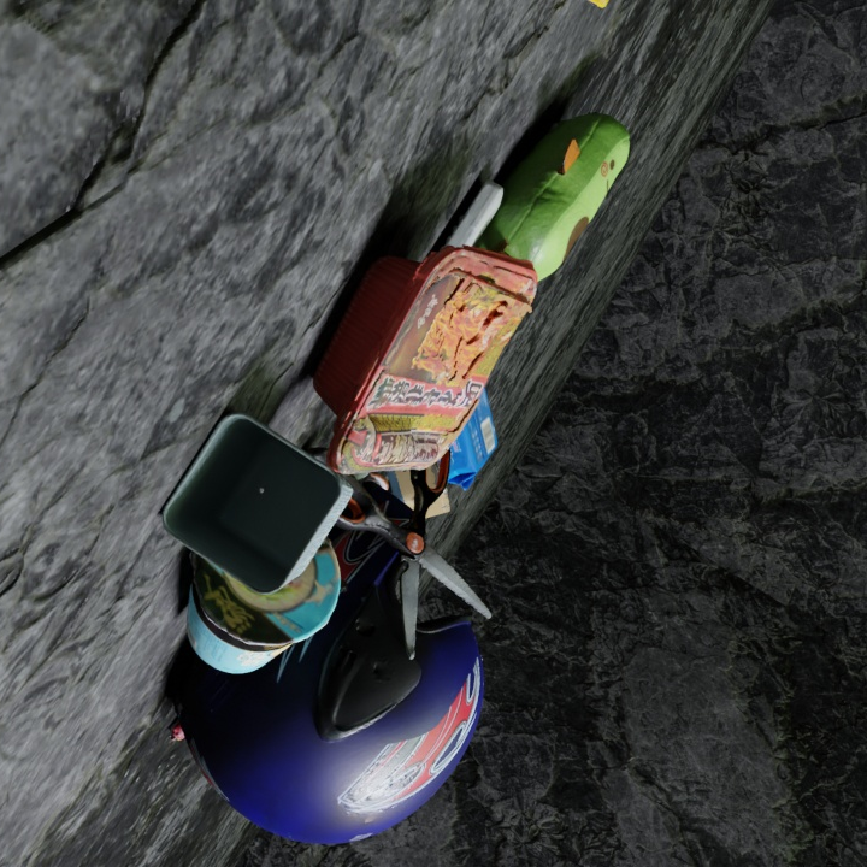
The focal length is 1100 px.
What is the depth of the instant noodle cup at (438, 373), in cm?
82.9
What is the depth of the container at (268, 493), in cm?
73.6
